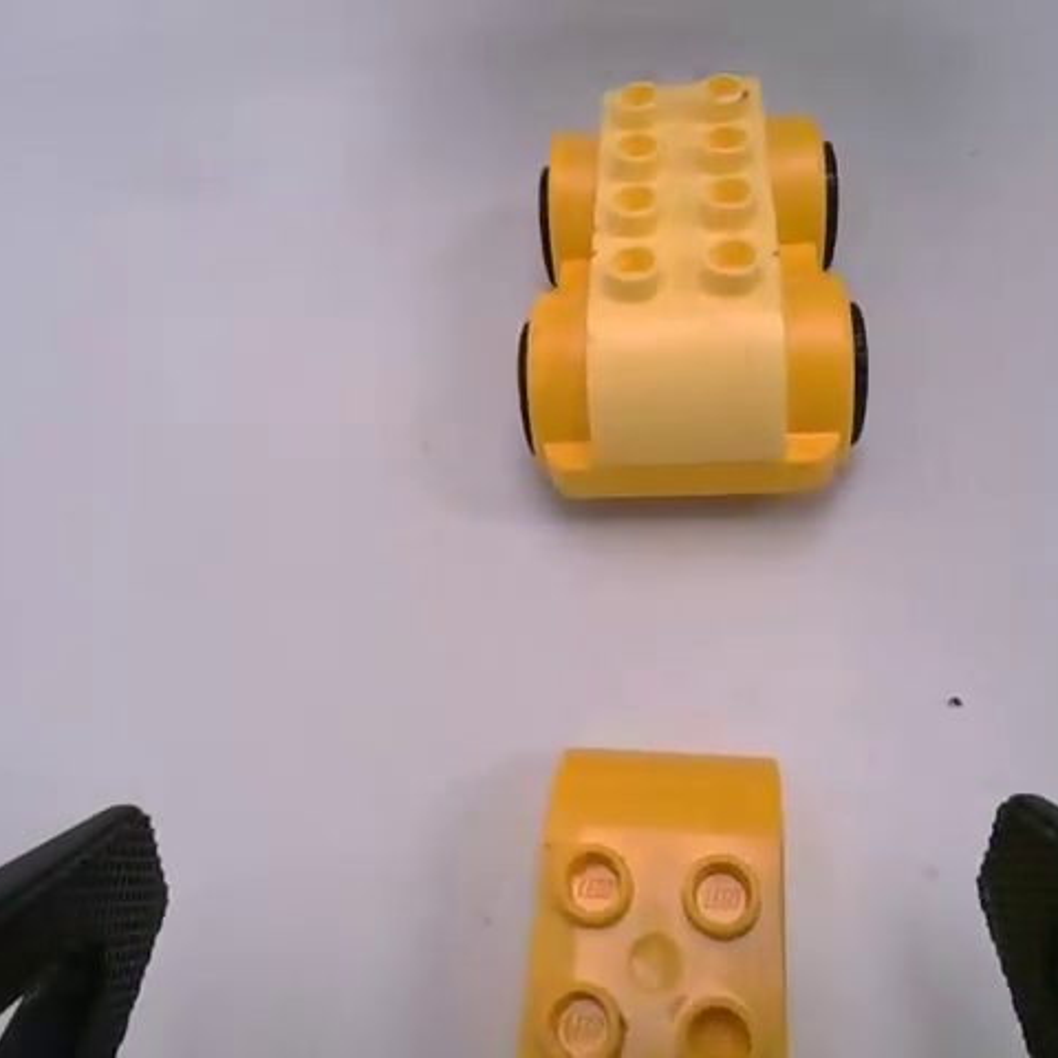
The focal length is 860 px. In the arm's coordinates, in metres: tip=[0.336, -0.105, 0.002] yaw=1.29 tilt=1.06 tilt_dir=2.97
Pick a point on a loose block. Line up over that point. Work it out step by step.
Loose block: at (655, 884)
Where the gripper would land: (598, 878)
Gap right in the picture ≈ 0.008 m
Gap up in the picture ≈ -0.001 m
Picture right, in the arm's axes = (cos(yaw), sin(yaw)) = (cos(1.29), sin(1.29)) = (0.277, 0.961)
Picture up, in the arm's axes = (-sin(yaw), cos(yaw)) = (-0.961, 0.277)
Move = gap right * picture right + gap up * picture up = 0.008 * (0.277, 0.961) + (-0.001) * (-0.961, 0.277) = (0.003, 0.007) m
Goal = tip + move = (0.336, -0.105) + (0.003, 0.007) = (0.339, -0.098) m
Distance to move = sqrt(0.003^2 + 0.007^2) = 0.008 m
Already lined up (within 0.02 m)? 0.008 < 0.02, so yes
